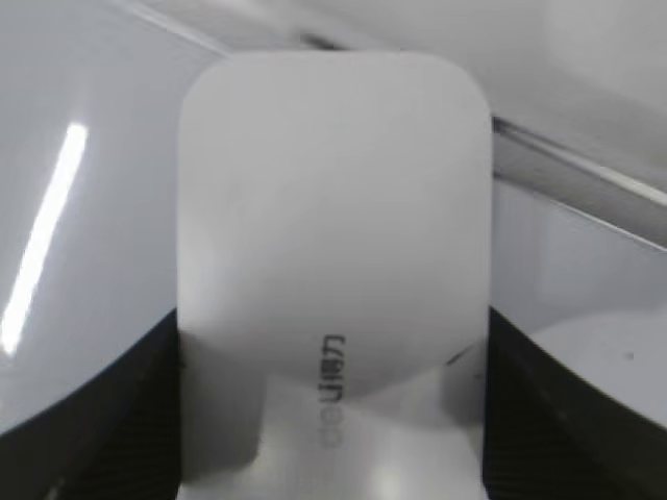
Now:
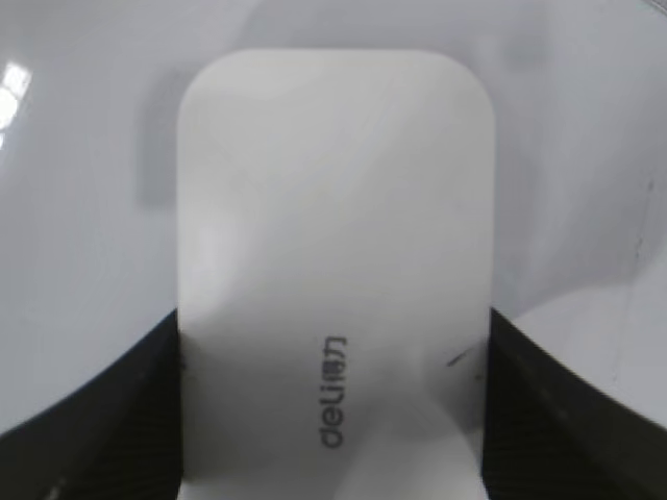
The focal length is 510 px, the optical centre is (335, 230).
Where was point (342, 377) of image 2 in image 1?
moved
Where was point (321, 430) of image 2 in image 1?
moved
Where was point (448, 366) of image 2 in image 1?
moved
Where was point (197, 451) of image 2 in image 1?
moved
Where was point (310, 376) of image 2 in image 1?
moved
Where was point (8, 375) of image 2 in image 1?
out of view
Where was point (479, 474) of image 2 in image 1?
moved
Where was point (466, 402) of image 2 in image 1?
moved
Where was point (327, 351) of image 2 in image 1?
moved
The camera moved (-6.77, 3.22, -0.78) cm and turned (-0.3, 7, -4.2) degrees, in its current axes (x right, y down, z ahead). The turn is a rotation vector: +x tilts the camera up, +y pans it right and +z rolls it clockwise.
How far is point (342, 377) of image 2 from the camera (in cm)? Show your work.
Match in image 1: it moved, so can't triangulate
Depth ≈ 9.9 cm
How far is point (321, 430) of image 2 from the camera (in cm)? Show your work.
Match in image 1: it moved, so can't triangulate
Depth ≈ 10.0 cm
